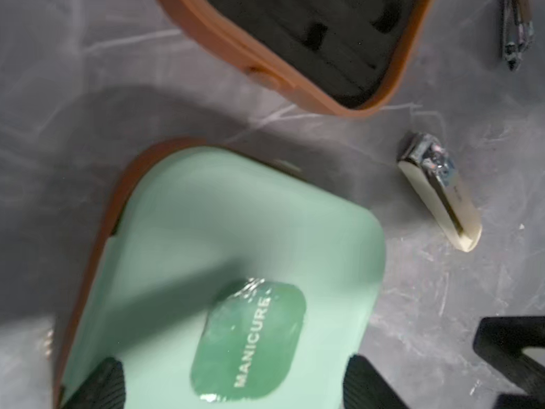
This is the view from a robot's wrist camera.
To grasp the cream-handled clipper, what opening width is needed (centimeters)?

~2.1 cm.

